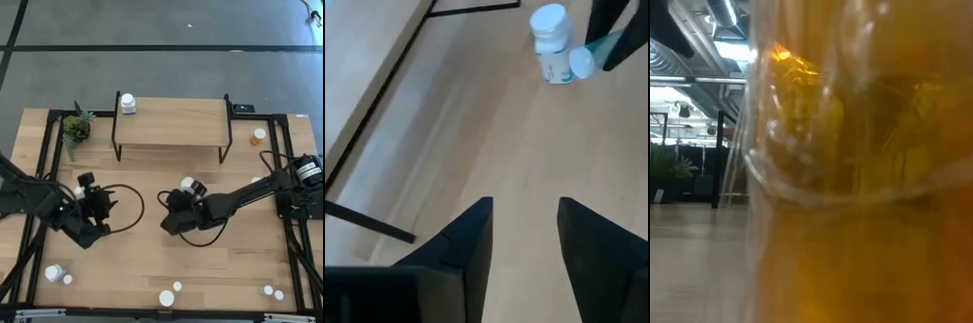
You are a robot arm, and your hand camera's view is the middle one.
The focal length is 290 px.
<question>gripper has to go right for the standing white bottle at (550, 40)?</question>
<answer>yes</answer>
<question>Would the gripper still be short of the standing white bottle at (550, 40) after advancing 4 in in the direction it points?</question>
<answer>yes</answer>
